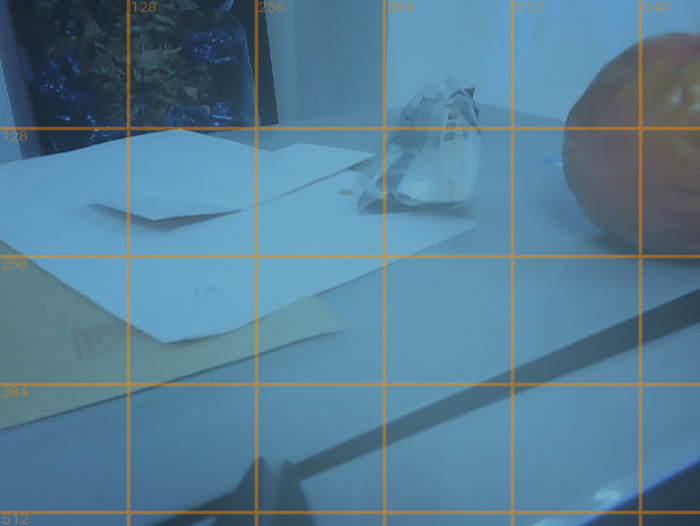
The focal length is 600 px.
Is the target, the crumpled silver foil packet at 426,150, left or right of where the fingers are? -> Right
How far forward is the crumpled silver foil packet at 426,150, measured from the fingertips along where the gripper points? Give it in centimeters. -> 22.2 centimetres
